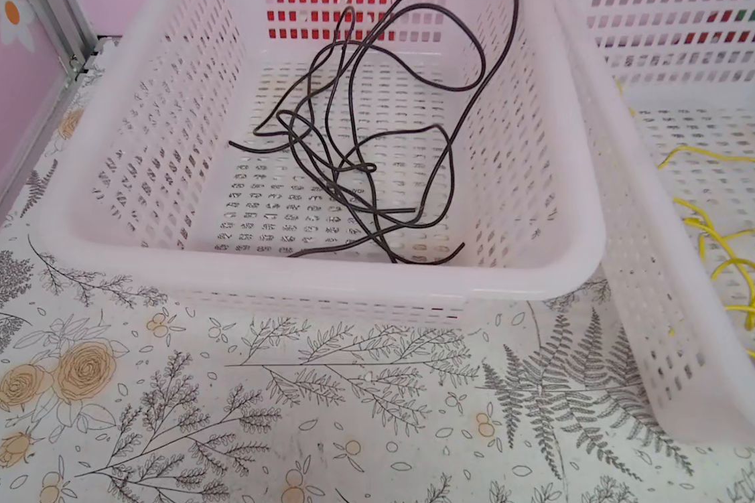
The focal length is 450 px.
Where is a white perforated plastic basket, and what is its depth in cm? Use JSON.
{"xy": [175, 210], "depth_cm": 30.7}
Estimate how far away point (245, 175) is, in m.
0.363
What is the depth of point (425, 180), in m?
0.349
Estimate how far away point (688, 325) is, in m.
0.175
